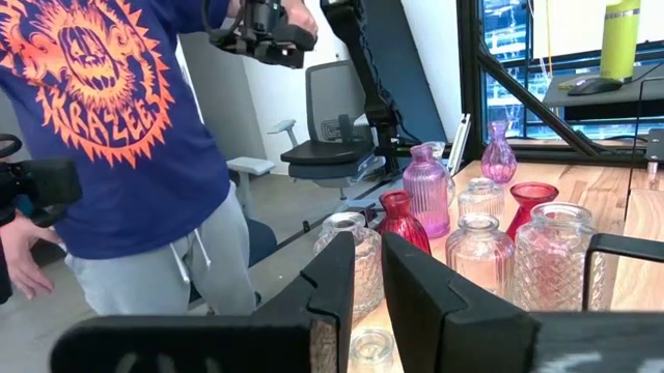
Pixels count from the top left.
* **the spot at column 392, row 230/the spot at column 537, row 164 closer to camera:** spot at column 392, row 230
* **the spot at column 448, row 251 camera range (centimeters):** 32
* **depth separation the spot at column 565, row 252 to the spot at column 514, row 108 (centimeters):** 49
